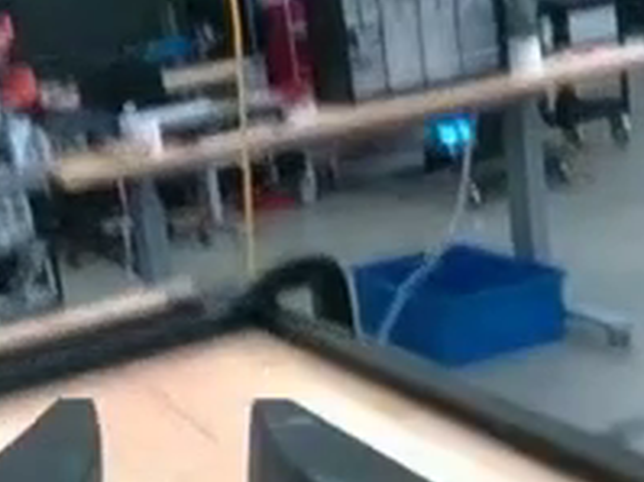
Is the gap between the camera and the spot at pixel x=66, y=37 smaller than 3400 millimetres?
no
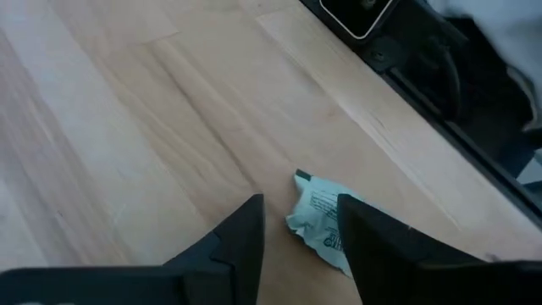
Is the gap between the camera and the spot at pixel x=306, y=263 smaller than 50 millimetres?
no
